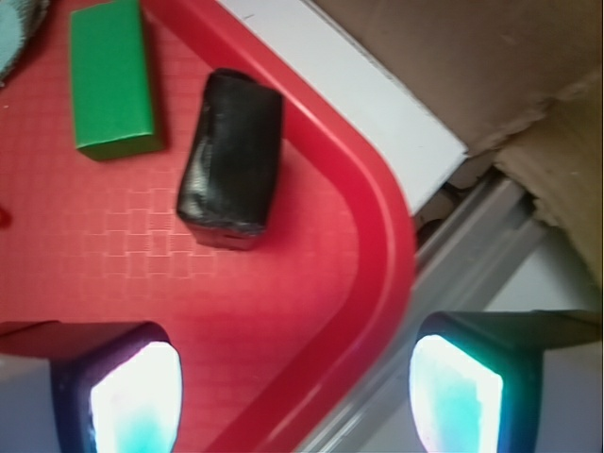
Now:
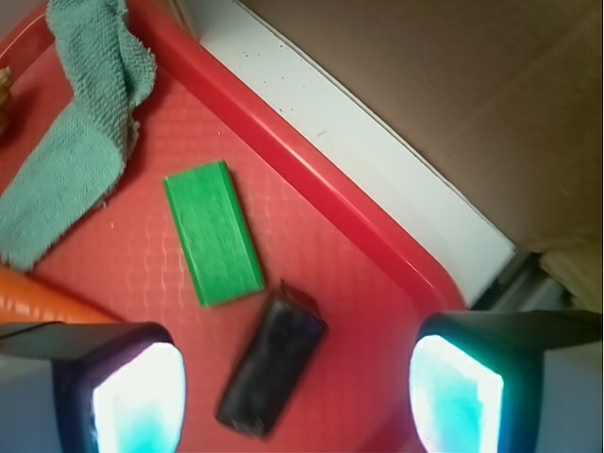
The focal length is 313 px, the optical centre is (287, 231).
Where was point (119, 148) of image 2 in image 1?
[18, 17]
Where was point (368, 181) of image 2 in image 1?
[299, 67]
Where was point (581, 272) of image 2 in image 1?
[544, 170]
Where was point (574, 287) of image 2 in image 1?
[536, 187]
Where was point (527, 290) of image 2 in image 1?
[484, 193]
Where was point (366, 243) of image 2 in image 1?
[289, 125]
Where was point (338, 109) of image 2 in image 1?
out of view
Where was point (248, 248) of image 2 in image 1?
[142, 116]
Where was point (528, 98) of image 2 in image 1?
out of view
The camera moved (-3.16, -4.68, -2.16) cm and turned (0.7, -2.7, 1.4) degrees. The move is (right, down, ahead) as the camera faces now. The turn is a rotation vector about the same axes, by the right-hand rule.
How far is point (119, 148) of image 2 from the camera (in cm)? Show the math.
Match in image 1: (18, 17)
Lens distortion: too large to triangulate
Depth ~ 13.7 cm
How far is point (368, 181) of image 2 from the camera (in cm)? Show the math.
Match in image 1: (299, 67)
Lens distortion: small
With the camera's turn undone = (299, 67) rotated by (-0.7, 2.7, -1.4) degrees = (310, 71)
Shift in y = 71 - 181 = -110 px
Pixels from centre = 71 - 231 = -160 px
Depth = (focal length * move down - pixels from centre * move ahead) / shift = (313 * (-4.68) - (-160) * (-2.16)) / (-110) = (-1464.84 - 345.6) / (-110) = -1810.44 / (-110) = 16.5 cm
